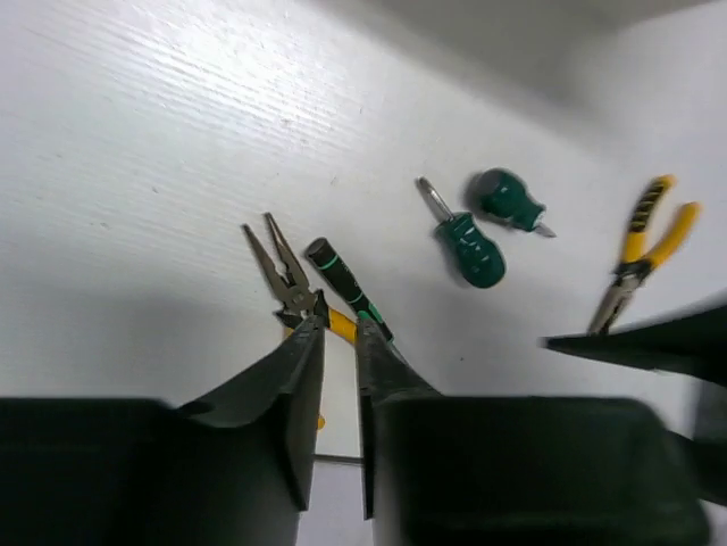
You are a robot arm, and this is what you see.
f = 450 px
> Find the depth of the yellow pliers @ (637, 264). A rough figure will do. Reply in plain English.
Its depth is about 0.42 m.
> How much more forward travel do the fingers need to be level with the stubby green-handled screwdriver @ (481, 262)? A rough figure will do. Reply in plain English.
0.14 m or so.
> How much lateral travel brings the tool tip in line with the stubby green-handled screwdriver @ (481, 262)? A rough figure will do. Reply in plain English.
Best guess: 0.10 m to the right.
